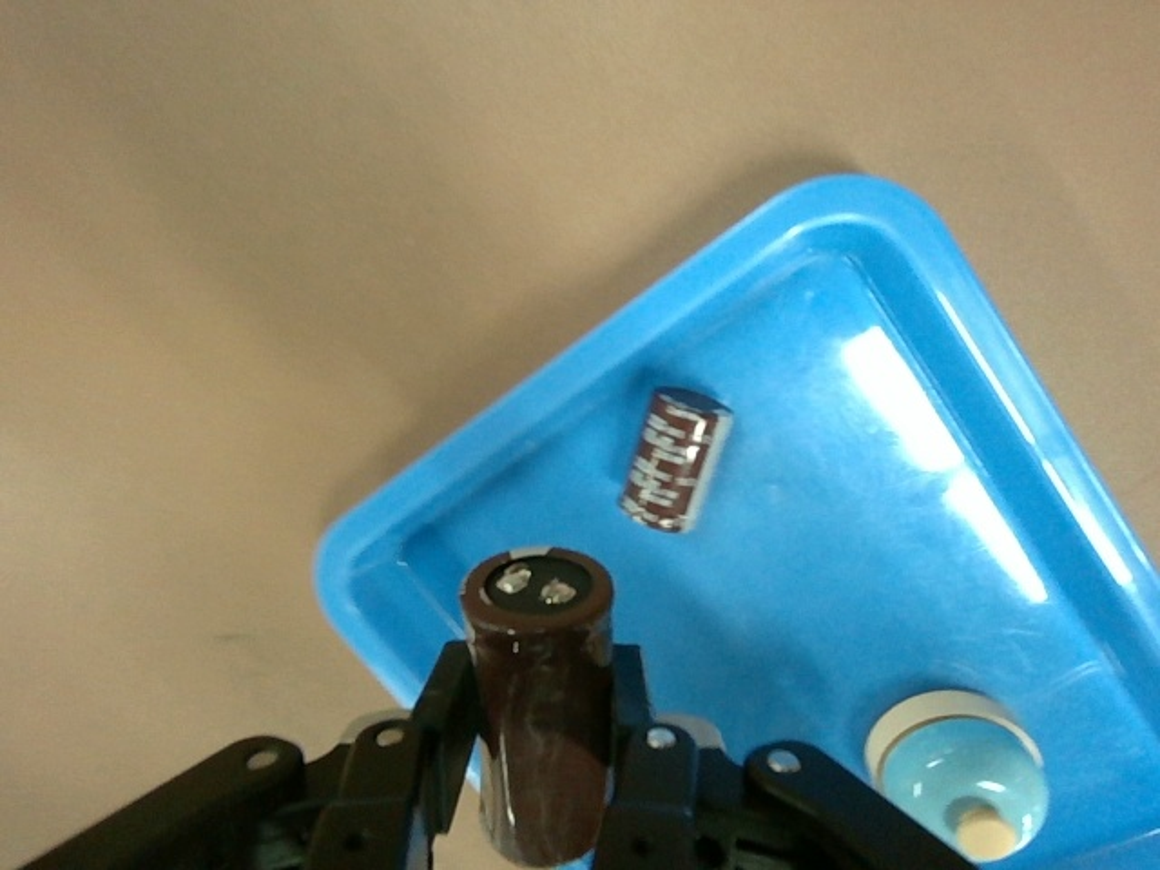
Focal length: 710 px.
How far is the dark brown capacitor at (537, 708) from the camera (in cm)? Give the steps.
True span: about 2.5 cm
Edges: (481, 708), (611, 708)
Apparent span = 611 - 481 = 130 px
Distance = focal length * true span / apparent span = 710 * 2.5 / 130 = 13.7 cm
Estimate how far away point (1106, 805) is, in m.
0.293
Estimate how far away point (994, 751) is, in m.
0.265
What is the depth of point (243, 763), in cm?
10.8
